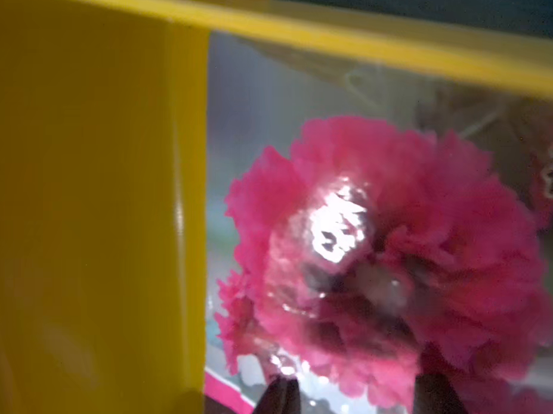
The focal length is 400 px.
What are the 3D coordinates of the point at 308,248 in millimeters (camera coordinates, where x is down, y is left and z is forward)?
(9, -8, 94)

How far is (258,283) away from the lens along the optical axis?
10.5cm

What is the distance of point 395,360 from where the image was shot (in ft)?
0.304

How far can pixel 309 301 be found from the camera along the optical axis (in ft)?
0.324

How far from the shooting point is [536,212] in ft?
0.229

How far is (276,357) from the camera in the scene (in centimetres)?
10.9

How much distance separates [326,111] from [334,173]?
0.012 meters

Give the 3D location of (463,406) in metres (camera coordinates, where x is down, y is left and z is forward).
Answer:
(0.039, -0.039, 0.081)

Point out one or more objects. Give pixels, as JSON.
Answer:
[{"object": "pink seed bag", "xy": [394, 240]}]

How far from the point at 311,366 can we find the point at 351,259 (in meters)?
0.031

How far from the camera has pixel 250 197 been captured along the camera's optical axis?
0.098 m

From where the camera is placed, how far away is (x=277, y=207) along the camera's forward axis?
0.311 feet

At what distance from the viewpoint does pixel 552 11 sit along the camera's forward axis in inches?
2.71
